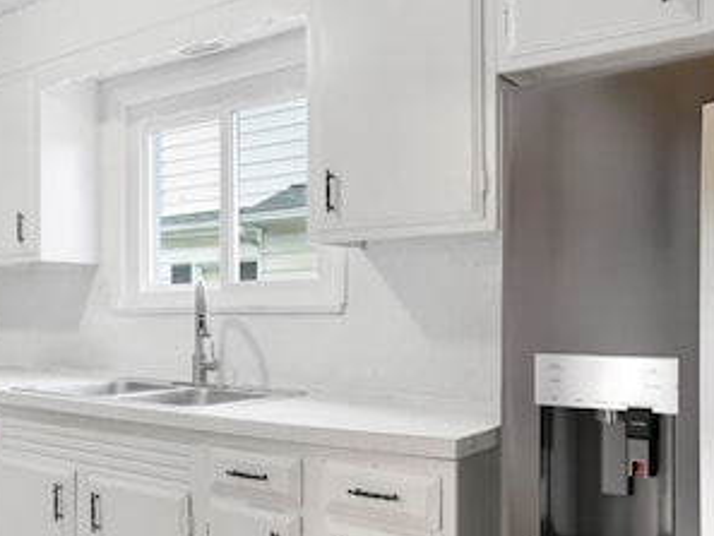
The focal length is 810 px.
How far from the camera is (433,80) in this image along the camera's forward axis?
2.25m

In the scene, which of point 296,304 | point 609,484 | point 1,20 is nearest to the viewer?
point 609,484

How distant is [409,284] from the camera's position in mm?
2569

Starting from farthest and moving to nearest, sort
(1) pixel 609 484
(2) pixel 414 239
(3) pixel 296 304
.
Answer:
(3) pixel 296 304 > (2) pixel 414 239 > (1) pixel 609 484

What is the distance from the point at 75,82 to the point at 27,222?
2.00 ft

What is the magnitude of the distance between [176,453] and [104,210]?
59.7 inches

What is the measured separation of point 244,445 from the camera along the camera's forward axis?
2.12m

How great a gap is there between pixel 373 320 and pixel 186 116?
122 cm

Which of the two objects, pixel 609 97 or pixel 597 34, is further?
pixel 597 34

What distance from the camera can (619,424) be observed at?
160 cm

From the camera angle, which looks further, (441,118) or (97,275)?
(97,275)

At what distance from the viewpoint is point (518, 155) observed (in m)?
1.73

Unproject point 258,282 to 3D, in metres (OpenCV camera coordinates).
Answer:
(-0.37, 0.05, 3.00)

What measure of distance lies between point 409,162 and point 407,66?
0.26 metres

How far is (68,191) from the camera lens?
332 cm

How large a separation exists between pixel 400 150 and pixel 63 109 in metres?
1.70

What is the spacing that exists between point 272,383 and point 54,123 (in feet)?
4.72

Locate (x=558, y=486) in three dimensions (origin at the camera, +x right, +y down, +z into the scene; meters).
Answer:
(0.39, 0.43, 1.66)

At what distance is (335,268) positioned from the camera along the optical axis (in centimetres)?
273

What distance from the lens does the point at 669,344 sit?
1.54 metres

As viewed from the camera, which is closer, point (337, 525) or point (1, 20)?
point (337, 525)

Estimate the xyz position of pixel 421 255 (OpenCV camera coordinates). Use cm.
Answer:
(19, -3, 255)

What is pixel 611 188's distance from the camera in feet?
5.33
